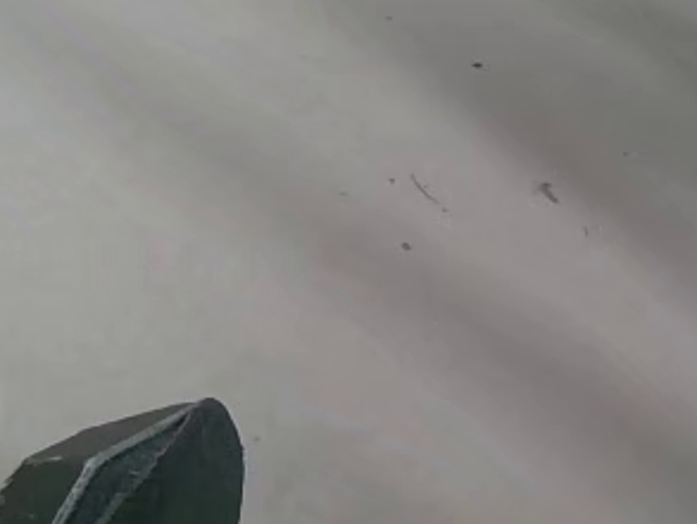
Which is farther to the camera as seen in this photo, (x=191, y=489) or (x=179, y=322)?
(x=179, y=322)

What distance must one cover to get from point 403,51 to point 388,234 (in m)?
0.08

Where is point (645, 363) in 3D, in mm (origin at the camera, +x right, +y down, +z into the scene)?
(65, 22, 201)

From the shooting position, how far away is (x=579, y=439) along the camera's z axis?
181mm

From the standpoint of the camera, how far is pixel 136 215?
19.9cm

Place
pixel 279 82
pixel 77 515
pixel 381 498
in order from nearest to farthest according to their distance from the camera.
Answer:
pixel 77 515 < pixel 381 498 < pixel 279 82

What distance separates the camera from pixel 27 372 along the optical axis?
16.6 centimetres

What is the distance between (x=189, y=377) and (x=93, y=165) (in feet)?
0.19

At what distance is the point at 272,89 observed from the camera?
0.790 feet

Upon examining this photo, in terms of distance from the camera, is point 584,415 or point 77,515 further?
point 584,415

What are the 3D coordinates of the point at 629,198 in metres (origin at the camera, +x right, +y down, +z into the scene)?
(0.074, -0.017, 0.244)

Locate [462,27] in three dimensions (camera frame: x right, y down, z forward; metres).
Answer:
(0.034, -0.069, 0.284)

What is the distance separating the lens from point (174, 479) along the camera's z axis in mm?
81

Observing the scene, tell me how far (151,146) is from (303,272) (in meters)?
0.05

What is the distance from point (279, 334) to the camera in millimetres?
185

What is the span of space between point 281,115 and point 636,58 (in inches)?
5.04

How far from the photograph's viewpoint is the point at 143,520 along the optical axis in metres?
0.07

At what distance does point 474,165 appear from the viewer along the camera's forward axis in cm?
23.8

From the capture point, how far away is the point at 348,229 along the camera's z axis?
0.691 feet

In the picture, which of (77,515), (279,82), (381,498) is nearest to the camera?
(77,515)
